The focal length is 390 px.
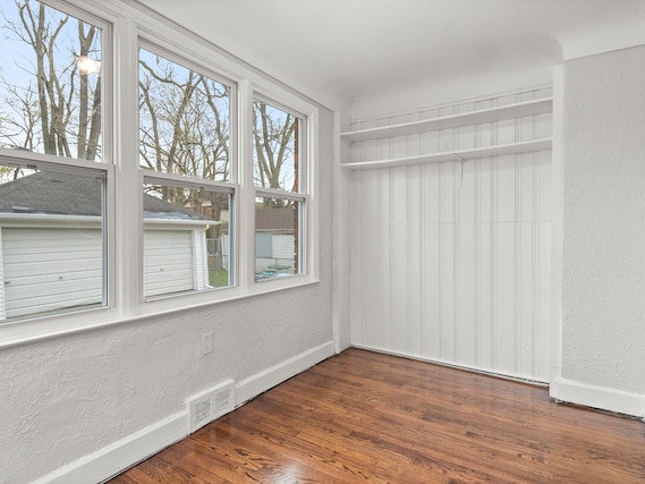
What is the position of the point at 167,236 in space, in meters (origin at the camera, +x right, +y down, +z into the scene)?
(-0.92, -0.03, 2.30)

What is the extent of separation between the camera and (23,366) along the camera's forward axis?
1.64 metres

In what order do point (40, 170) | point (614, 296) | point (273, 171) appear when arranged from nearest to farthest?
point (40, 170)
point (614, 296)
point (273, 171)

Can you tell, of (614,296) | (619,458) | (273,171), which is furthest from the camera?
(273,171)

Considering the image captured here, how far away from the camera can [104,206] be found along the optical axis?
1.99m

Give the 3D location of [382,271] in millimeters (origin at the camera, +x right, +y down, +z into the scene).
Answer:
(586, 288, 3811)

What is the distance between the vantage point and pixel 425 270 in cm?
359

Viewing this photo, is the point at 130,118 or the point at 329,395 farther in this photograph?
the point at 329,395

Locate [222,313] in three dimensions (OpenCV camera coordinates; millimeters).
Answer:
(-658, 472, 2579)

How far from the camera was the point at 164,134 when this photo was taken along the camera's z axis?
2.31 m

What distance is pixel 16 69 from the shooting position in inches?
66.9

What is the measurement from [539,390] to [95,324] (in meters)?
3.00

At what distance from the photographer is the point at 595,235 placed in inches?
102

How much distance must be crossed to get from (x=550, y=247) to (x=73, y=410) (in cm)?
325

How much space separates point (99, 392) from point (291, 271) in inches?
70.6

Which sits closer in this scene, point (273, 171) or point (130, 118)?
point (130, 118)

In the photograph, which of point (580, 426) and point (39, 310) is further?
point (580, 426)

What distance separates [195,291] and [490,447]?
194 centimetres

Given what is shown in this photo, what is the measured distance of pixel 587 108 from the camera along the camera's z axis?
2.60m

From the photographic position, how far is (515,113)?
10.0 feet

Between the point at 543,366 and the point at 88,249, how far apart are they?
3235 mm

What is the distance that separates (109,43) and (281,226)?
1719 mm

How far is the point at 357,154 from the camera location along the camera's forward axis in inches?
155
